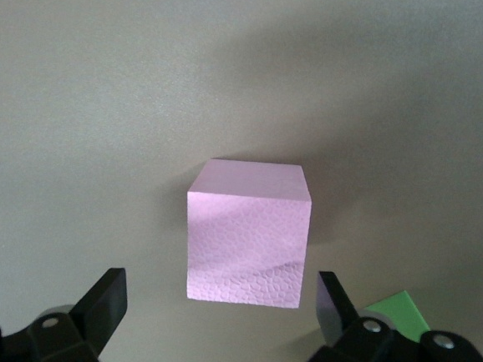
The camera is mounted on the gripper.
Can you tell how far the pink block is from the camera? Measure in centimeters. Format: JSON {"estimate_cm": 15.1}
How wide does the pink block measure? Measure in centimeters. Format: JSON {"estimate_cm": 5.7}
